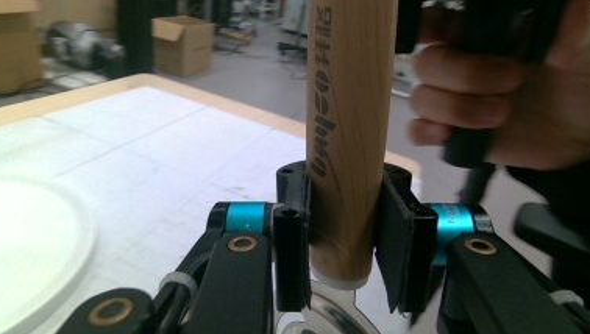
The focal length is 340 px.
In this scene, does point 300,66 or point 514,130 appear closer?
point 514,130

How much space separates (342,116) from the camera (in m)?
0.084

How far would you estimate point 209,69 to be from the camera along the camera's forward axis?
282.3cm

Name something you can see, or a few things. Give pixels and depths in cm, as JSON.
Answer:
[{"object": "handle", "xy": [344, 144], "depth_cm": 8.6}]

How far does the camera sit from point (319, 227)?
0.310 ft

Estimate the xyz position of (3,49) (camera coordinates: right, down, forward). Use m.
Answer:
(-1.462, -0.592, 1.766)

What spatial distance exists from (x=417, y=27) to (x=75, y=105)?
51.5cm

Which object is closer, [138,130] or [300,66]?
[138,130]

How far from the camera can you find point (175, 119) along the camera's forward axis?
52.4cm

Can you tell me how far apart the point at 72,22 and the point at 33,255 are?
2.583 meters

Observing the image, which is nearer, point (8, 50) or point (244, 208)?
point (244, 208)

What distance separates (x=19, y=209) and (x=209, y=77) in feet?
8.255

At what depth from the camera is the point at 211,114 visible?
1.850 feet

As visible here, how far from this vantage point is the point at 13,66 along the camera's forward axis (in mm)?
1830

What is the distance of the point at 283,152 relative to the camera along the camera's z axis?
0.496 metres

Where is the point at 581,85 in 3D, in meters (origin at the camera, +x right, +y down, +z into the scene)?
(0.124, -0.036, 0.142)

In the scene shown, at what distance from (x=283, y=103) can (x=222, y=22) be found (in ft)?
5.421

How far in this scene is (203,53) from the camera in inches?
106.66
